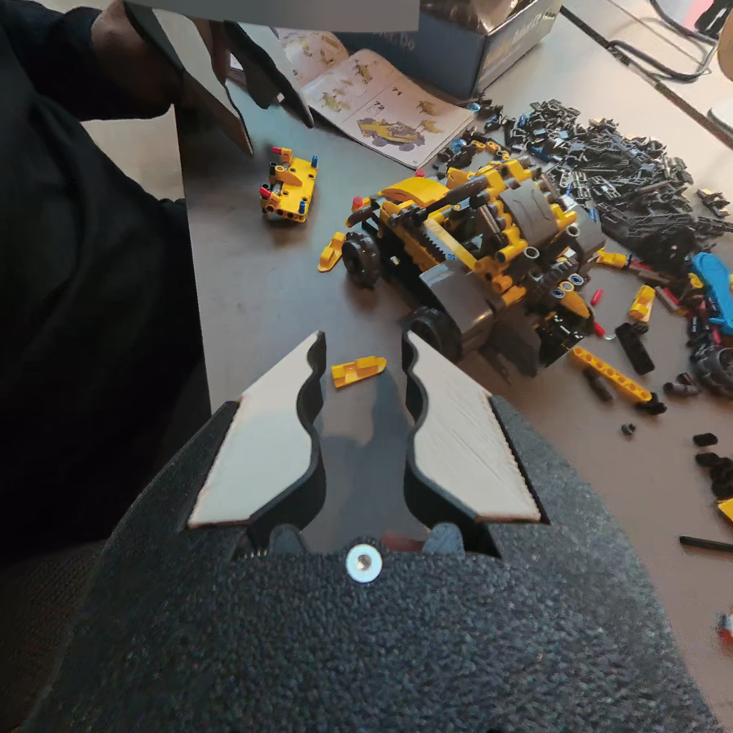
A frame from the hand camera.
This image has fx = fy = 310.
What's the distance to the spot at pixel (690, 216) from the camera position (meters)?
Approximately 0.281 m.
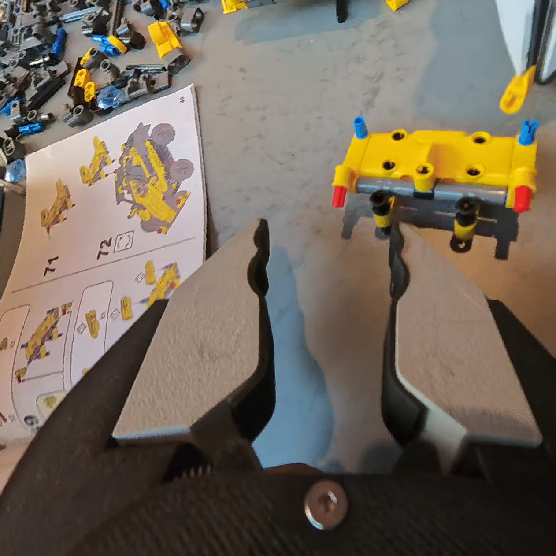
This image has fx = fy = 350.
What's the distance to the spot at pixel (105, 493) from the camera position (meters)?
Approximately 0.062 m.
